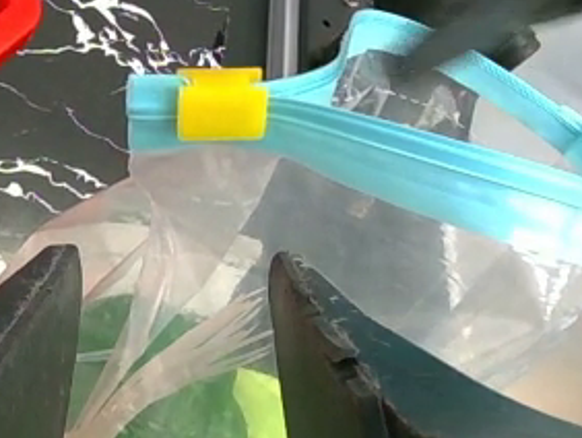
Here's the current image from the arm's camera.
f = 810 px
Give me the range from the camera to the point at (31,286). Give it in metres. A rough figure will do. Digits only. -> 0.12
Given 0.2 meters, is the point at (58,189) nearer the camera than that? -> No.
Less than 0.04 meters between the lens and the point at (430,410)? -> No.
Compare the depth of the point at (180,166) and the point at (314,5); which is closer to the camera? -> point at (180,166)
